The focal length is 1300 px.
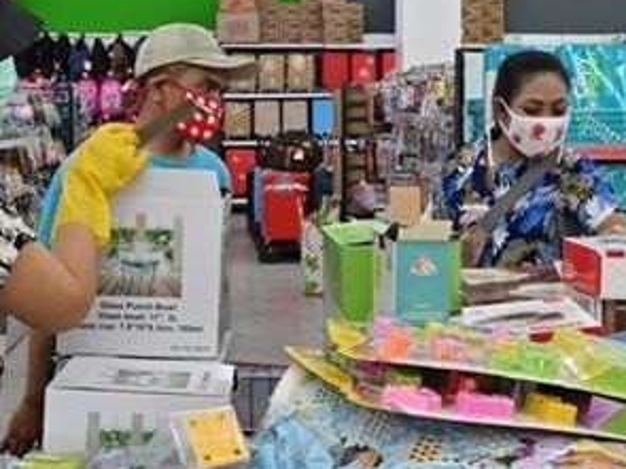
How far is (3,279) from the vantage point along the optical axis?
1851 mm

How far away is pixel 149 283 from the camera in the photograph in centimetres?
217

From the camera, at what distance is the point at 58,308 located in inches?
75.1

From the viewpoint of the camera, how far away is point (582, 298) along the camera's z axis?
227 centimetres

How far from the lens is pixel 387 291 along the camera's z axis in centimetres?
218

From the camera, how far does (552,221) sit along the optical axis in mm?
3261

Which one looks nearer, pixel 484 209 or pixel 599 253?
pixel 599 253

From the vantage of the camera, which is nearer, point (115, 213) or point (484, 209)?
point (115, 213)

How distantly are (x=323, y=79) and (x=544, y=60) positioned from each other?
12.7 metres

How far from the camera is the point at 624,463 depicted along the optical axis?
60.5 inches

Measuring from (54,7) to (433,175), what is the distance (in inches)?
418

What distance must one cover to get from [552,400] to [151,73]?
1.49m

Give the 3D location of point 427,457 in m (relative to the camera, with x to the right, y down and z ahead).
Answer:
(0.14, 0.27, 1.57)

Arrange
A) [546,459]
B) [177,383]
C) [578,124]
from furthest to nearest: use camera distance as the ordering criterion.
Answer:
[578,124] > [177,383] > [546,459]

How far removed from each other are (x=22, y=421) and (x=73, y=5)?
1516cm

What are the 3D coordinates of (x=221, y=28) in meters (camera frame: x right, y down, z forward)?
(-1.10, -2.50, 15.82)

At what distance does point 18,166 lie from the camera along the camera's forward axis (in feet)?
29.5

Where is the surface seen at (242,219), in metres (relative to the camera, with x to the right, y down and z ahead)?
(-0.86, -0.19, 16.13)

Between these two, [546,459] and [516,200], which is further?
[516,200]

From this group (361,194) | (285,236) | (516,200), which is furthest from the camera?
(285,236)

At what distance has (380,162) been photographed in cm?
1059

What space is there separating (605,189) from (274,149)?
403 inches

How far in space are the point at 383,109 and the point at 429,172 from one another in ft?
10.3
